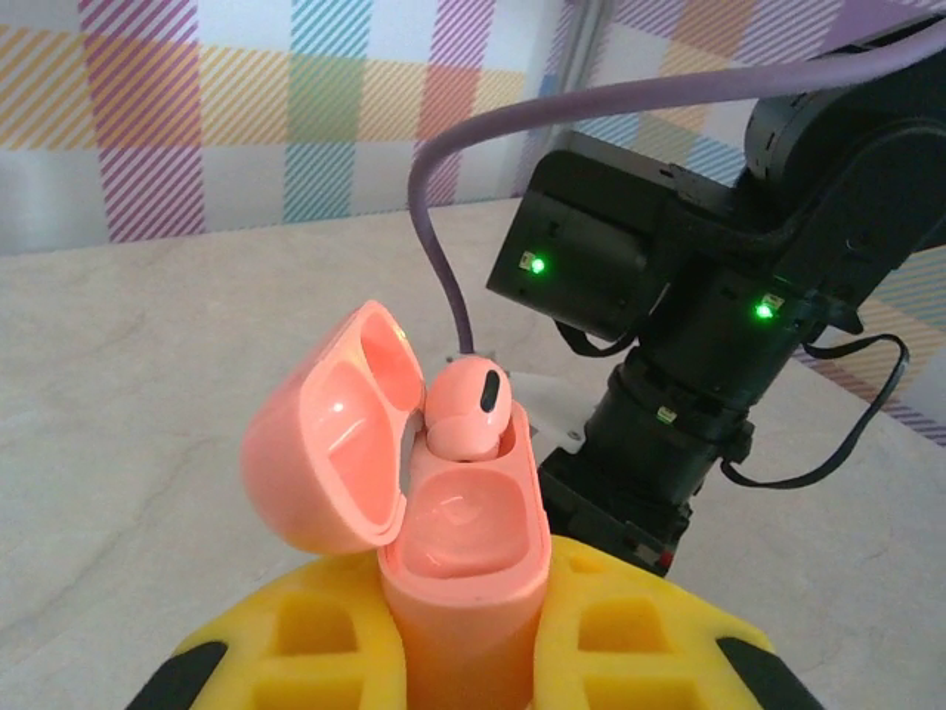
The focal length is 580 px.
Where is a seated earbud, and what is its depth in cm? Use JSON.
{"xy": [467, 407], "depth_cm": 9.3}
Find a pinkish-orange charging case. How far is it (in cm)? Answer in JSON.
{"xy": [464, 543], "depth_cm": 7.3}
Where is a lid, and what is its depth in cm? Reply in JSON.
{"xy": [322, 443], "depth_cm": 6.5}
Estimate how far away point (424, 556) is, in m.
0.070
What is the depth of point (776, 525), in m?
0.416
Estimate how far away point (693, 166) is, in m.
0.753
